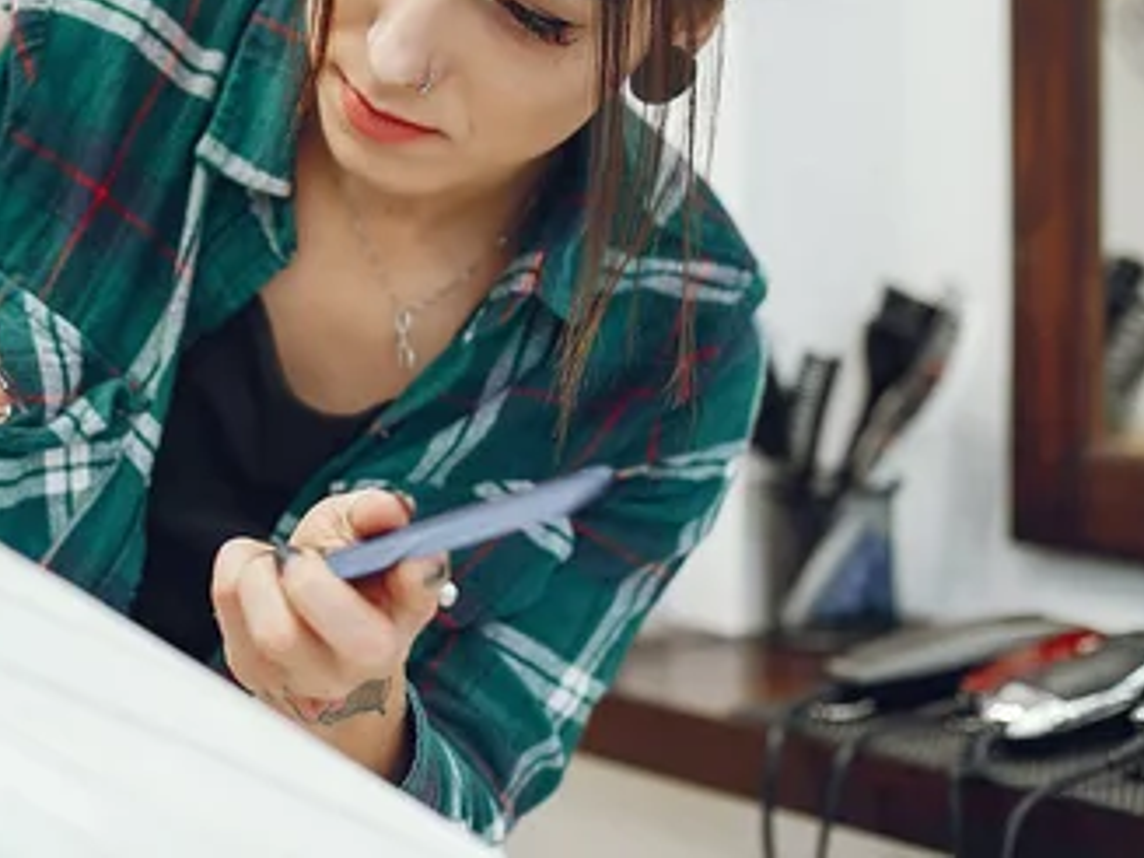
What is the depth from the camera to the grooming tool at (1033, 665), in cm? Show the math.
Edge pixels: (962, 693), (1098, 631)
Real span across the line of sight ≈ 11.4 cm
Span in pixels = √((1098 − 962)² + (693 − 631)²) = 149 px
Focal length ≈ 2110 px
Depth = focal length × real span ÷ span in pixels = 2110 × 11.4 ÷ 149 = 161.4 cm
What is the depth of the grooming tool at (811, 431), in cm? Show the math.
Edge pixels: (828, 354), (795, 494)
Real span across the line of sight ≈ 12.6 cm
Span in pixels = √((828 − 795)² + (494 − 354)²) = 144 px
Depth = focal length × real span ÷ span in pixels = 2110 × 12.6 ÷ 144 = 184.6 cm
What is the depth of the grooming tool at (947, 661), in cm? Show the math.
Edge pixels: (834, 688), (1069, 625)
Real span across the line of sight ≈ 18.7 cm
Span in pixels = √((1069 − 834)² + (688 − 625)²) = 243 px
Depth = focal length × real span ÷ span in pixels = 2110 × 18.7 ÷ 243 = 162.4 cm
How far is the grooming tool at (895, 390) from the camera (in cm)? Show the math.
Edge pixels: (918, 299), (839, 496)
Real span across the line of sight ≈ 18.3 cm
Span in pixels = √((918 − 839)² + (496 − 299)²) = 212 px
Depth = focal length × real span ÷ span in pixels = 2110 × 18.3 ÷ 212 = 182.1 cm
